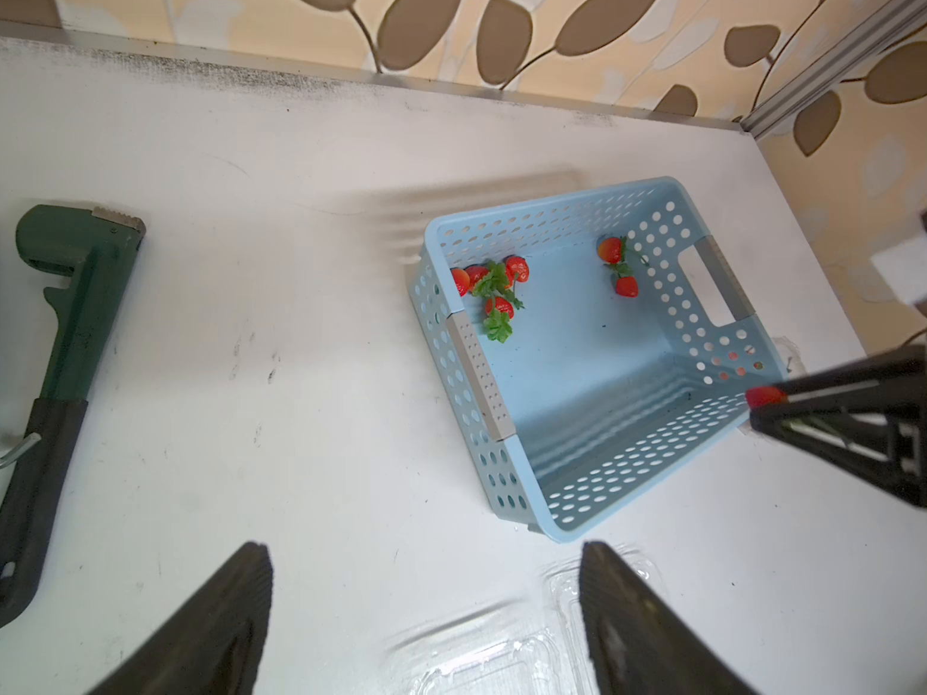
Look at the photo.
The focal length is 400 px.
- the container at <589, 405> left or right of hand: right
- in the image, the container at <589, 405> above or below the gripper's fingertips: above
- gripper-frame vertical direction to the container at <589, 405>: down
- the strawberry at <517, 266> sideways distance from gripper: right by 85 millimetres
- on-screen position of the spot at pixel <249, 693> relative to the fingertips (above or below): below
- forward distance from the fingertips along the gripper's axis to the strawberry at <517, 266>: 292 millimetres
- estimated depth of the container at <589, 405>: 367 millimetres
